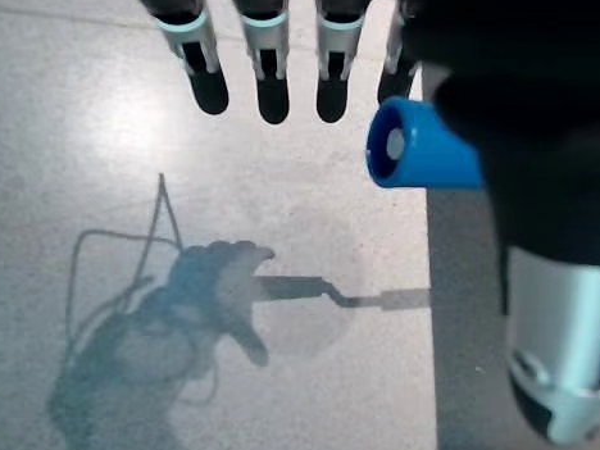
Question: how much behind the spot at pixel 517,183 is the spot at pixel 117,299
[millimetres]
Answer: 304

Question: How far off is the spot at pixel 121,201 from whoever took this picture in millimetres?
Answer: 381

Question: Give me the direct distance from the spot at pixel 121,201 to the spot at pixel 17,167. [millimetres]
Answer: 83

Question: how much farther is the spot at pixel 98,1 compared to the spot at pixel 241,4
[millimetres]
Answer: 266

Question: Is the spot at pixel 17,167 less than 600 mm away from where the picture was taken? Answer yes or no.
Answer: yes

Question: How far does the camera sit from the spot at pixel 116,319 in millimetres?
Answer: 366

